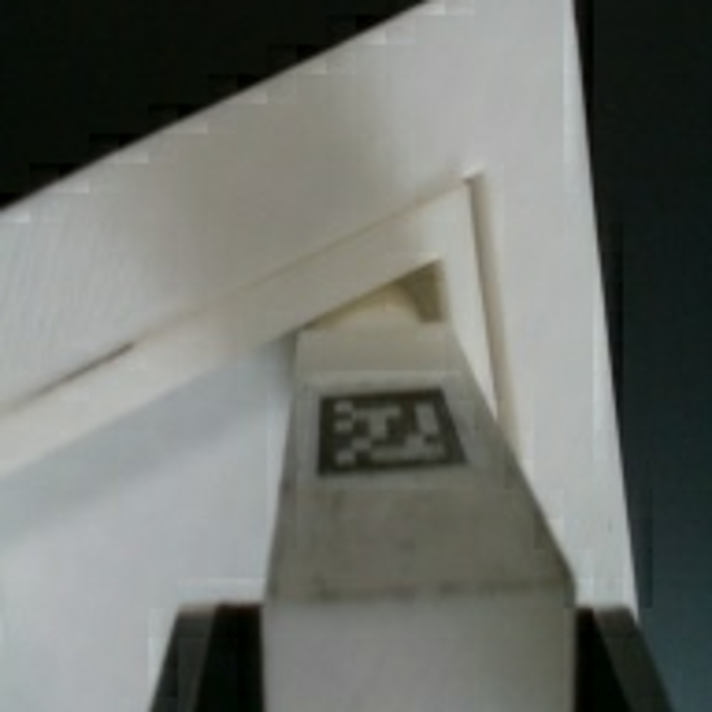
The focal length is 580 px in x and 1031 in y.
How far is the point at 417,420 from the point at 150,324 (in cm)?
5.9

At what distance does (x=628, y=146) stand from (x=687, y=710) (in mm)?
91

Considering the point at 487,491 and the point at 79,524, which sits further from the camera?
the point at 79,524

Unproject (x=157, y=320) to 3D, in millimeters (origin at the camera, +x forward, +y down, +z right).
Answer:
(116, -4, -39)

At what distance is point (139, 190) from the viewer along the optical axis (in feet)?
0.367

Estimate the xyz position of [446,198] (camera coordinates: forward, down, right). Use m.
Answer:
(0.115, -0.018, 0.018)

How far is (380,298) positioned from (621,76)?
0.069m

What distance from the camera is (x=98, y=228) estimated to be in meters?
0.113

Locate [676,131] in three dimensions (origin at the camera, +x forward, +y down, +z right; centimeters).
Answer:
(14.2, -3.1, 7.8)

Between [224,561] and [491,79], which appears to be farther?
[224,561]

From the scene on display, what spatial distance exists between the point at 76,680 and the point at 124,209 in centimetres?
8.1

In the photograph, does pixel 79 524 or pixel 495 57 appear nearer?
pixel 495 57

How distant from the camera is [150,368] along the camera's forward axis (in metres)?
0.118

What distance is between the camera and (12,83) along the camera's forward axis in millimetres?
134

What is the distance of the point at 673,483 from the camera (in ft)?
0.508

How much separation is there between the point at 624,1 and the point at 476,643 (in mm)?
113

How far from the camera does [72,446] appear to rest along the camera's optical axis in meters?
0.145

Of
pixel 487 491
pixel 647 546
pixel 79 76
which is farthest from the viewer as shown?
pixel 647 546

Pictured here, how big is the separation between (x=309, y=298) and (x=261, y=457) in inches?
1.56

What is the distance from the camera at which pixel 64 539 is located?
0.149m

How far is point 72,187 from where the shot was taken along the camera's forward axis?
4.37 inches

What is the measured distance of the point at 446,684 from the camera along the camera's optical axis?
0.059 meters

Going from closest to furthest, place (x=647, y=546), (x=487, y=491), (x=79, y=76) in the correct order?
(x=487, y=491) → (x=79, y=76) → (x=647, y=546)
